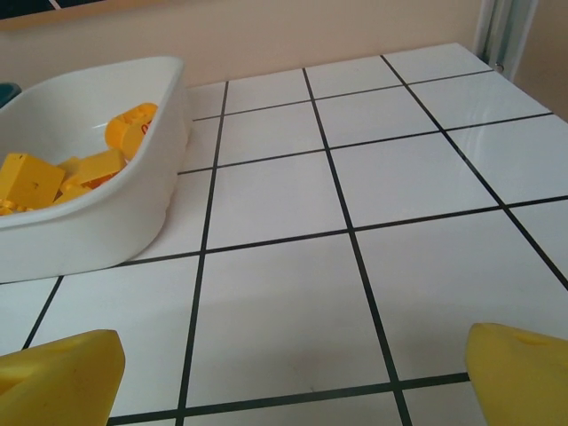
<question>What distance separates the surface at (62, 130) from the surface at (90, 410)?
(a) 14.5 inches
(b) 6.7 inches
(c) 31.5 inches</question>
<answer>(a)</answer>
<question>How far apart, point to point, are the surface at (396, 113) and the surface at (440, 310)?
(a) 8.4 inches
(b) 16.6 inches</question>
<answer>(a)</answer>
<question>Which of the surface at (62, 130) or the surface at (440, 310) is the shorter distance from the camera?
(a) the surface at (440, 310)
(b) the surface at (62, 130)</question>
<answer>(a)</answer>
